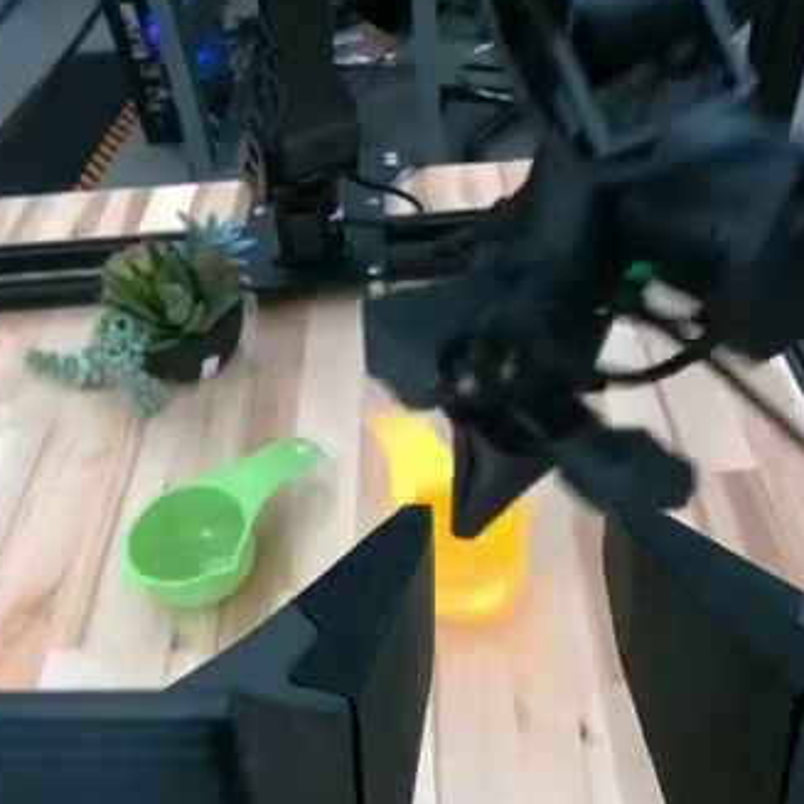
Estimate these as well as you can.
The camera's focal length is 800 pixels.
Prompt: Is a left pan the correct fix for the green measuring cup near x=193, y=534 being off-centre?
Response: yes

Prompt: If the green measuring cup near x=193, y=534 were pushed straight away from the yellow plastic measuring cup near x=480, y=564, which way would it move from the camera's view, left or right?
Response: left

